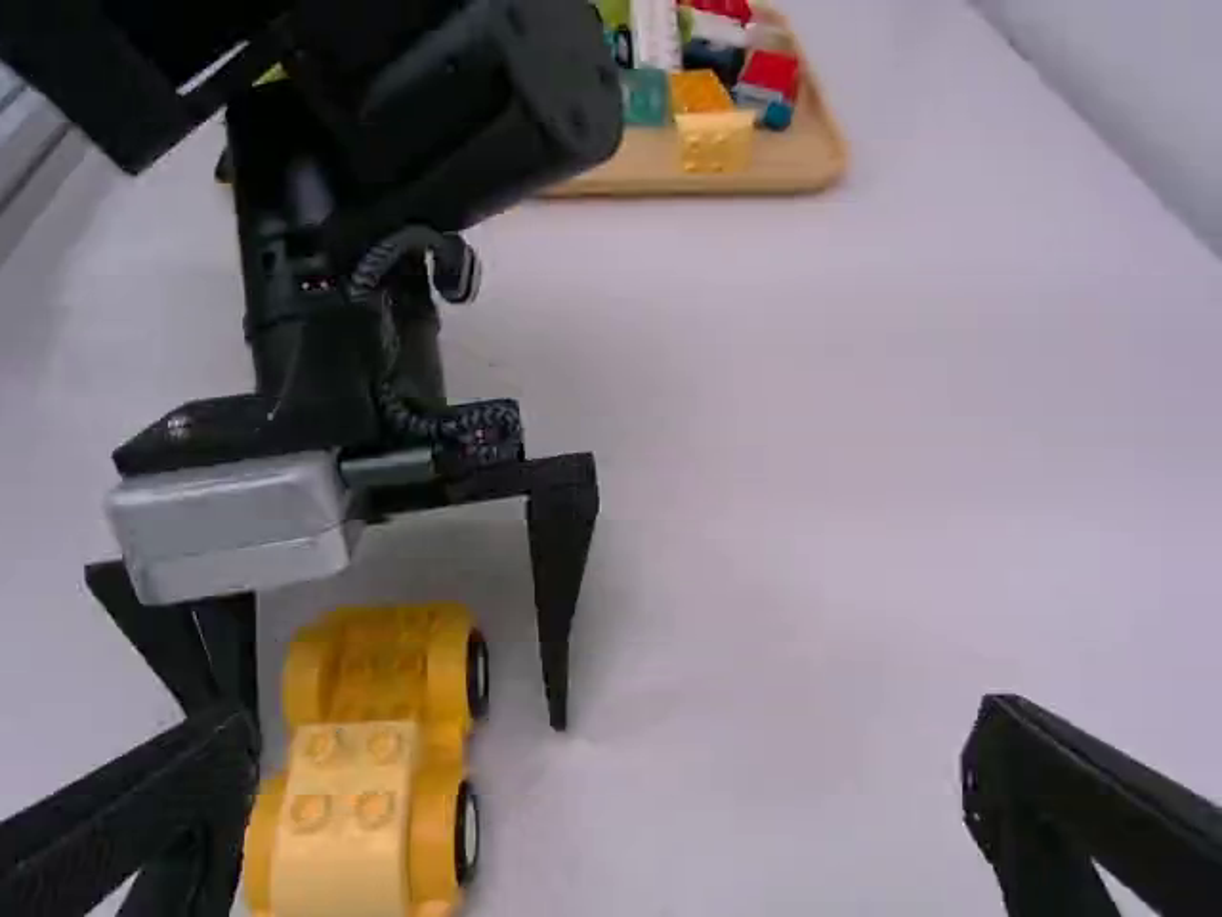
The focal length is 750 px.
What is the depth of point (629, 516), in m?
0.298
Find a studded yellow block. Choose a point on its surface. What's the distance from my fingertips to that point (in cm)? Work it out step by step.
Where the fingertips would meet: at (618, 742), depth: about 9.5 cm
Studded yellow block: at (715, 142), depth: about 43.0 cm
Forward = object depth - fingertip depth = 43.0 - 9.5 = 33.5 cm
Right of the fingertips: about 5.8 cm
Down from the fingertips: about -22.2 cm
Straight-line distance = sqrt(forward^2 + right^2 + down^2) = sqrt(33.5^2 + 5.8^2 + (-22.2)^2) = 40.6 cm
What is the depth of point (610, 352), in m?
0.358
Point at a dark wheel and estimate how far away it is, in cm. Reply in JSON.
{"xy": [468, 803], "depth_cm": 21.3}
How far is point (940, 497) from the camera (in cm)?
30.3
